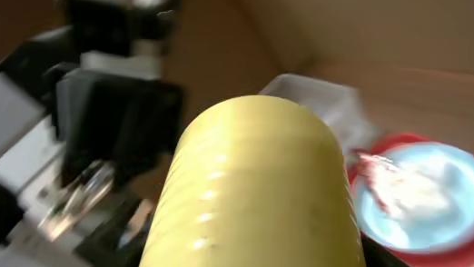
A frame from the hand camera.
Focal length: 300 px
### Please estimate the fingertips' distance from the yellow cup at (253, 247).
The yellow cup at (253, 247) is located 0.024 meters from the end effector's fingertips.

